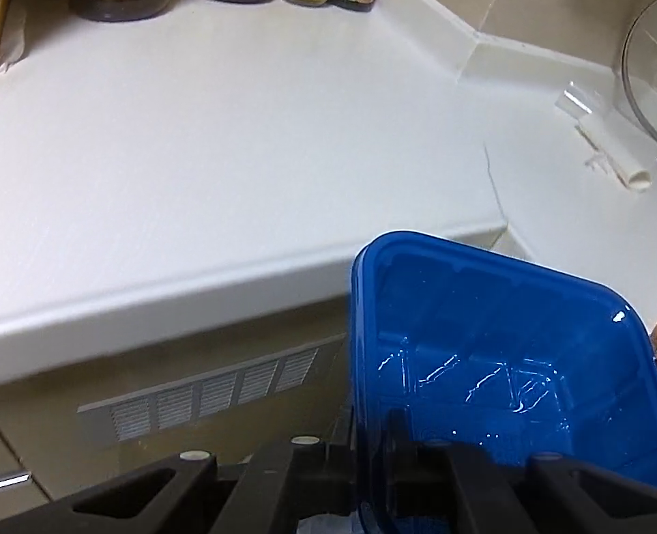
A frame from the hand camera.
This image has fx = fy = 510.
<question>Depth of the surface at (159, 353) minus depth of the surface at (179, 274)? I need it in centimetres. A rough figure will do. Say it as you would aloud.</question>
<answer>six centimetres</answer>
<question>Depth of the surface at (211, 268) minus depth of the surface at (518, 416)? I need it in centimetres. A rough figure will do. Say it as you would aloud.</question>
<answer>five centimetres</answer>
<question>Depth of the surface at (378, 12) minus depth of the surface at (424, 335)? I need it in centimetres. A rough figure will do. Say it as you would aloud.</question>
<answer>forty centimetres</answer>
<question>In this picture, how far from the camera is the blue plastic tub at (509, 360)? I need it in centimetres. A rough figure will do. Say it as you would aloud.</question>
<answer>twenty-two centimetres</answer>
